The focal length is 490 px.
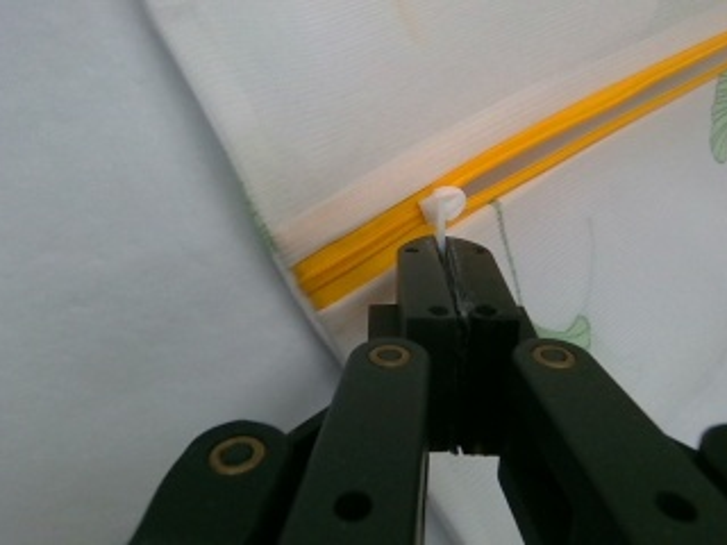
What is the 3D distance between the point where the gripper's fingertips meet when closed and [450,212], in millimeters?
24

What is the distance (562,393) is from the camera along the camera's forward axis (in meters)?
0.062

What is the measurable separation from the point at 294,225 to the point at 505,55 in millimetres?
88

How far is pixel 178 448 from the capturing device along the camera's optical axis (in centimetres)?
11.4

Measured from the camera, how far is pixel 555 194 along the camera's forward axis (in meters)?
0.158

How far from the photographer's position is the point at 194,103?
0.121 meters

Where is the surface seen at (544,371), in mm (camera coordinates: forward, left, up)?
(67, -25, -14)

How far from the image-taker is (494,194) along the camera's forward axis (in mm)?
149

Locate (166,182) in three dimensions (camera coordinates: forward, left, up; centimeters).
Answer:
(11.7, 4.6, 2.1)

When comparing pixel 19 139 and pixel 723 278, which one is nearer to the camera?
pixel 19 139

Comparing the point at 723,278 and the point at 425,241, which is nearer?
the point at 425,241

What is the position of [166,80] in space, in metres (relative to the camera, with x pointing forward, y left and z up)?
(0.119, 0.046, 0.046)

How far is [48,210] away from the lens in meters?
0.110

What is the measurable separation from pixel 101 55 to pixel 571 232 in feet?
0.460

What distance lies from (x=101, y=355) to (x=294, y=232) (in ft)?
0.168

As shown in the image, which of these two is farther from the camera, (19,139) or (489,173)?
(489,173)

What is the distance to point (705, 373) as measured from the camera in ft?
0.580

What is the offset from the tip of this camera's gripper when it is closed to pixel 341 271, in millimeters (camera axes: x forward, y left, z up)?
(6, 21, 2)

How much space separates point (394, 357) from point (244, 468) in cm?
2.8

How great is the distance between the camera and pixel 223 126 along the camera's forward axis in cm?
12.1

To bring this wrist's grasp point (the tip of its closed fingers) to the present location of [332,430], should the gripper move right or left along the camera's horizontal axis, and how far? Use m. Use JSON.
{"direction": "left", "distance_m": 0.020}

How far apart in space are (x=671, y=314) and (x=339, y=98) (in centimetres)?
13.8

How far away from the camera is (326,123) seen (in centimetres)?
13.1

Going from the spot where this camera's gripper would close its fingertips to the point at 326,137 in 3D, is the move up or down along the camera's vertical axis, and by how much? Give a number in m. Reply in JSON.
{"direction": "up", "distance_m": 0.038}

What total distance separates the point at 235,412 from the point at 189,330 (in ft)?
0.072
